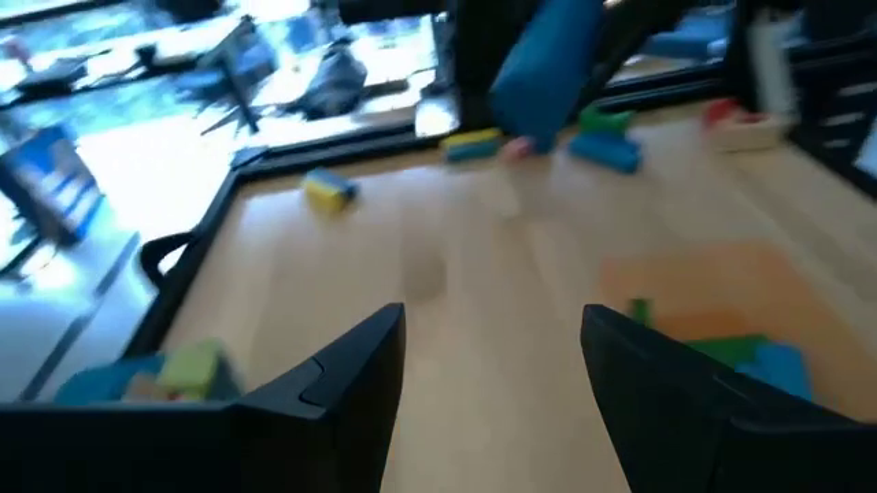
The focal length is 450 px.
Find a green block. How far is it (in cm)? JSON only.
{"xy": [595, 122], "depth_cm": 58.5}
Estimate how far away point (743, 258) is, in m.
0.399
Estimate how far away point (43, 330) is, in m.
1.847
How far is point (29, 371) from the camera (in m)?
1.679
